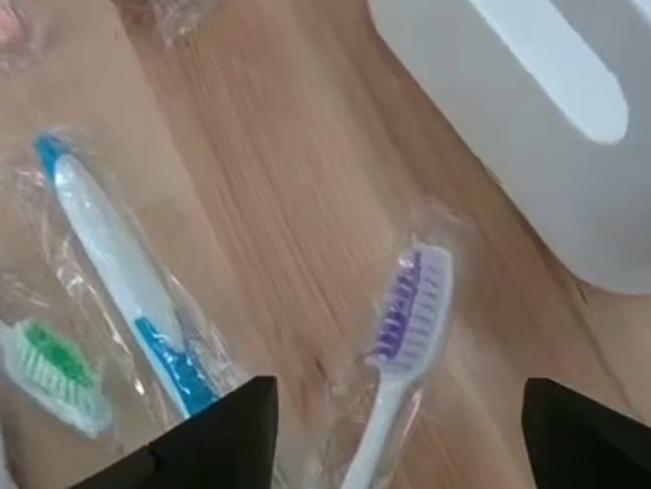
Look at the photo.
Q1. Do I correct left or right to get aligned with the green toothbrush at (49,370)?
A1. left

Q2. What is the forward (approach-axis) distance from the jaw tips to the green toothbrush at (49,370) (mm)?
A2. 23 millimetres

